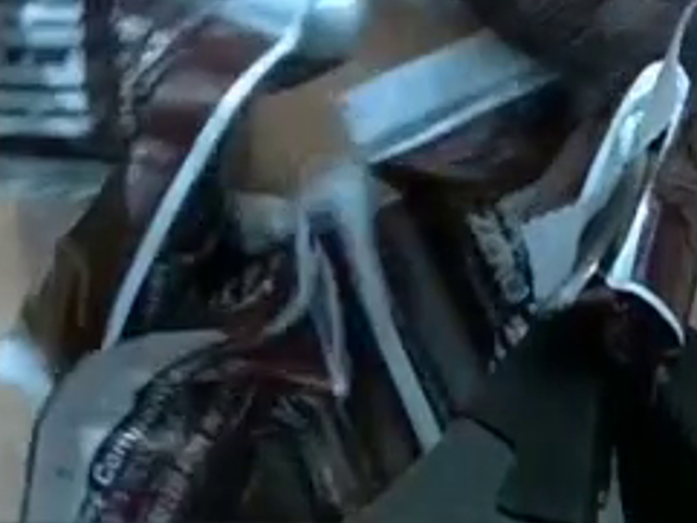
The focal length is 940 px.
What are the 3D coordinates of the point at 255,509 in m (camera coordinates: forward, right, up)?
(0.117, -0.010, -0.029)

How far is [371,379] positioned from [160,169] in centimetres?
3.6

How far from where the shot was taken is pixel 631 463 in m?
0.09

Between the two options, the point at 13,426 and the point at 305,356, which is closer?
the point at 305,356

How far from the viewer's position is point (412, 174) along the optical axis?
123 millimetres

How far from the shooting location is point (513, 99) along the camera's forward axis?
0.402ft

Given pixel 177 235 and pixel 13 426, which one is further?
pixel 13 426

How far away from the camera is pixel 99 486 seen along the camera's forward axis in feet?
0.37

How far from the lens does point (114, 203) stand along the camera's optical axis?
0.12m

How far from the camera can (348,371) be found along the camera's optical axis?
11.9 centimetres

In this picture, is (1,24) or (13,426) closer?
(1,24)

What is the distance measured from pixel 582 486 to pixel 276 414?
0.190ft

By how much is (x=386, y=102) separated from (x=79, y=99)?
39mm

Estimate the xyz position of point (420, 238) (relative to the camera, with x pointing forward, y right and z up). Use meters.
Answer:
(0.122, 0.010, 0.003)

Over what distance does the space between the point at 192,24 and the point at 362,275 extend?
38 millimetres

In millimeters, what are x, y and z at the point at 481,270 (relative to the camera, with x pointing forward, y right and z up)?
(120, 17, -1)

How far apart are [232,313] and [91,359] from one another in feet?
0.06

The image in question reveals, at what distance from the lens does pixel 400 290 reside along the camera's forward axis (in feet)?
0.40

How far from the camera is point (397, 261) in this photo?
121 mm

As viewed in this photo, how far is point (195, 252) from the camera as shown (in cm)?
12.2

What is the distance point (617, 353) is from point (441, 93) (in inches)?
2.00
